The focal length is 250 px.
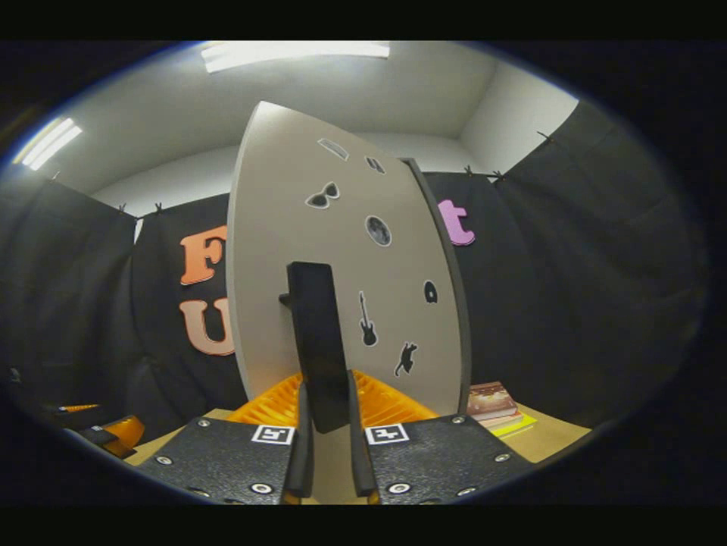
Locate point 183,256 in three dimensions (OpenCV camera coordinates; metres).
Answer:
(-0.773, -0.088, 0.832)

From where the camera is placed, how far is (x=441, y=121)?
1.874 m

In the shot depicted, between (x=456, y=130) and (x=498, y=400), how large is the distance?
263.8 cm

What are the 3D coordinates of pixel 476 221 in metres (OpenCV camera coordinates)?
(0.550, -0.276, 1.048)

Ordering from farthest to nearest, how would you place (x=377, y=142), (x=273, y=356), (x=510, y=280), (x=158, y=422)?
1. (x=377, y=142)
2. (x=510, y=280)
3. (x=158, y=422)
4. (x=273, y=356)

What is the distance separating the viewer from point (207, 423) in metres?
0.062

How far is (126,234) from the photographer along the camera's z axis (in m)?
0.688

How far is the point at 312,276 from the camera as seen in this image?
5.92 inches

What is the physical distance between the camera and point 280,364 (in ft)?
0.449

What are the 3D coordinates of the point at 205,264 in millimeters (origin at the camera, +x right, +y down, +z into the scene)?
(-651, -46, 845)

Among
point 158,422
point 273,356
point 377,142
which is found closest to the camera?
point 273,356

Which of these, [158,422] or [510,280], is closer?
[158,422]

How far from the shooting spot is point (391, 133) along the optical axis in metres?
1.989

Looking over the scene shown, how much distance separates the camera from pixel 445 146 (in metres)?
2.055

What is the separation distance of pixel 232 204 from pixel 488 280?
41.17 inches

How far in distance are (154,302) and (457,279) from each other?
3.583 feet

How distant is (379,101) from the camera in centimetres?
154.5

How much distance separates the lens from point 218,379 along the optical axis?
747 millimetres

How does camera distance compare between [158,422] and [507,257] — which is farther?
[507,257]

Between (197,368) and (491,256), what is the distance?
54.54 inches

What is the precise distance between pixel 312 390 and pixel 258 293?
0.077 m

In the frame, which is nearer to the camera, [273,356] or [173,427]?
[273,356]

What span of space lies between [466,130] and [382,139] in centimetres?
96.8
